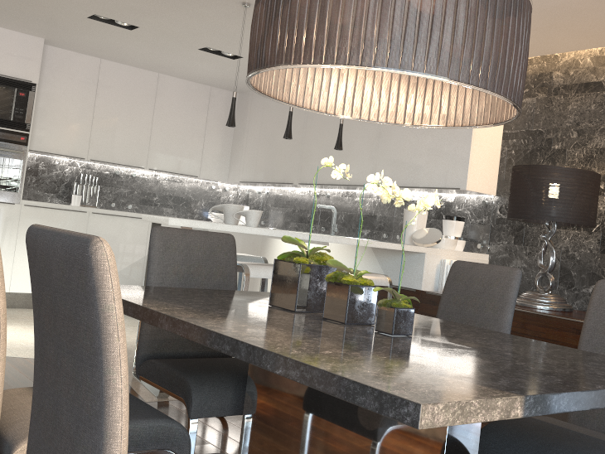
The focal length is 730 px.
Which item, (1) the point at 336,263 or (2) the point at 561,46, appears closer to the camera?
(1) the point at 336,263

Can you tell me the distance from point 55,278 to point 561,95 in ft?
15.4

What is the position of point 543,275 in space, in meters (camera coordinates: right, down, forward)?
(1.63, 0.33, 4.80)

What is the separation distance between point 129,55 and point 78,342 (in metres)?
6.44

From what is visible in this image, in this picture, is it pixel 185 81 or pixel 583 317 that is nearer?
pixel 583 317

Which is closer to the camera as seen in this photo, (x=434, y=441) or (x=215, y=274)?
(x=434, y=441)

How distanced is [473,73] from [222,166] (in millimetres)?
6778

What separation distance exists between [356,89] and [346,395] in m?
1.01

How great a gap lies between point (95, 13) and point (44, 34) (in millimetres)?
1220

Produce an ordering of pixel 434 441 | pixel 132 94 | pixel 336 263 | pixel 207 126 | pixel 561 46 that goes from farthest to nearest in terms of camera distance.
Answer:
pixel 207 126 > pixel 132 94 > pixel 561 46 > pixel 336 263 > pixel 434 441

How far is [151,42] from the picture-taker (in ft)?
21.5

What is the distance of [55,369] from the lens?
1.30 metres

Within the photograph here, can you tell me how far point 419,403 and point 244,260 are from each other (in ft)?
13.1

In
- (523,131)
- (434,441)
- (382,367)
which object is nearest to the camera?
(382,367)

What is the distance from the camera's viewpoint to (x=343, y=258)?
6005 mm

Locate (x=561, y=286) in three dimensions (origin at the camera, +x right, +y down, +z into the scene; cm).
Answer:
(185, 43, 506)

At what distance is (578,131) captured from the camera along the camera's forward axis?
5060 millimetres

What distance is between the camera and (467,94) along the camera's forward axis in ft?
6.21

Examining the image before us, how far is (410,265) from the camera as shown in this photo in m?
5.35

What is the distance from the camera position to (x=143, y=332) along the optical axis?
9.32 feet

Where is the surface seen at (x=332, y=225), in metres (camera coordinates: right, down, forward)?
(0.29, -0.01, 6.97)

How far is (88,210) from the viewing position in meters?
7.33

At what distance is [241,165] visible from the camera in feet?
27.0
